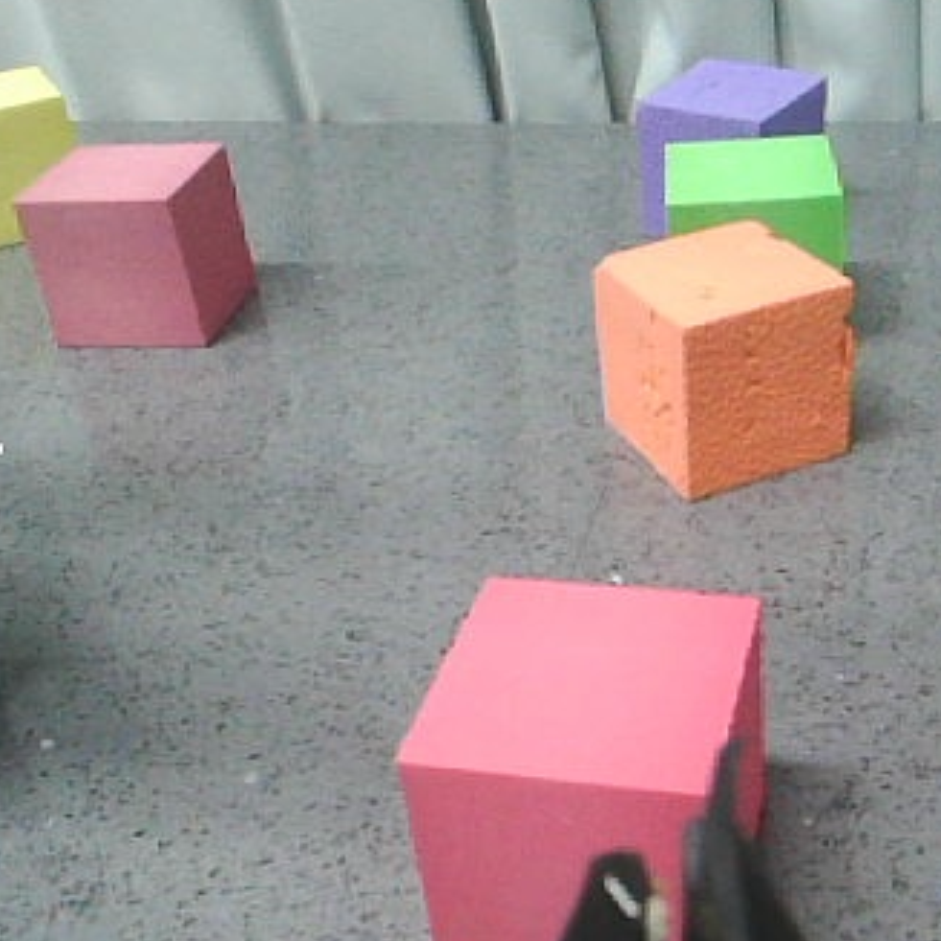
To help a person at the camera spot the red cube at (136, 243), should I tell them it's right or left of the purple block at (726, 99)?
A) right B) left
B) left

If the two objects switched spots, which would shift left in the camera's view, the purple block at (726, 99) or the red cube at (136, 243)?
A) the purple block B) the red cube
A) the purple block

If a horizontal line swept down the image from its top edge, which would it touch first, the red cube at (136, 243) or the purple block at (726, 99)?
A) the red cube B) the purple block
B) the purple block

